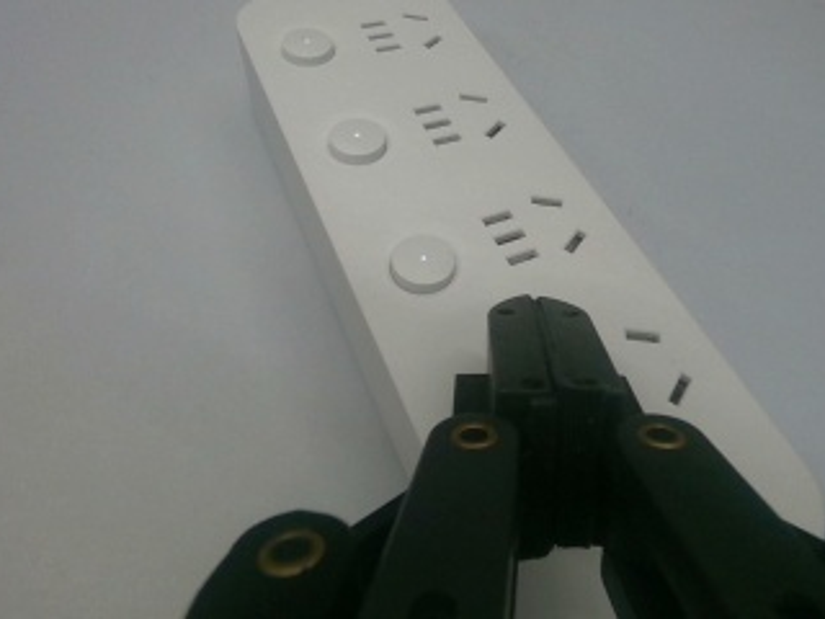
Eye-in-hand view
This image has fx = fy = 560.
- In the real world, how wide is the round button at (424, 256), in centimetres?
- 1.5 centimetres
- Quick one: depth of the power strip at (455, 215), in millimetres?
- 141 millimetres
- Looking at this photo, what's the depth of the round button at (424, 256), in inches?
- 5.2 inches
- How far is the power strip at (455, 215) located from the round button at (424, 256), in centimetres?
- 1.7 centimetres
